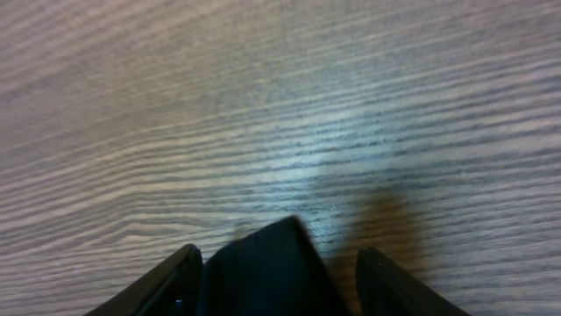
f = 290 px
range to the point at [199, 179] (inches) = 5.2
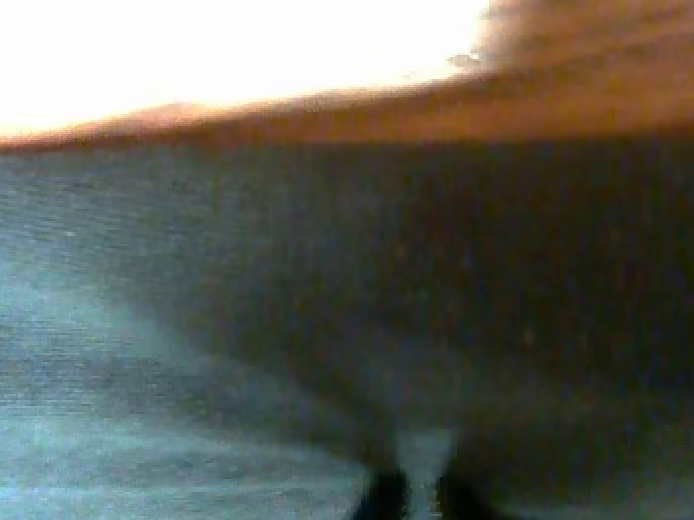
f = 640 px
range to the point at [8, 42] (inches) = 2.9
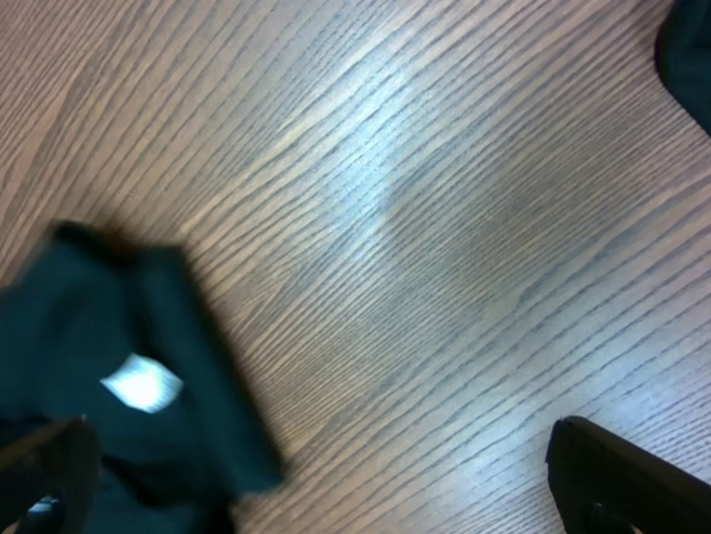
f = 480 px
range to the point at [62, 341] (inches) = 13.0
